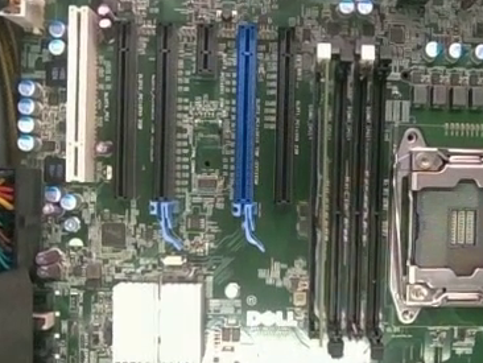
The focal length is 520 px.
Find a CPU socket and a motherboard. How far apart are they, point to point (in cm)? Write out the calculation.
CPU socket: at (463, 251), depth ≈ 27.6 cm
Motherboard: at (305, 153), depth ≈ 27.3 cm
Offset across the image ≈ 9.9 cm
Depth offset = 27.6 − 27.3 = 0.3 cm
Straight-line distance = √(offset across the image² + depth offset²) = √(9.9² + 0.3²) = 9.9 cm
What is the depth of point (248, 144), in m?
0.267
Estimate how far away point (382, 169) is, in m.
0.274
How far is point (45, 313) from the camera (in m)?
0.266
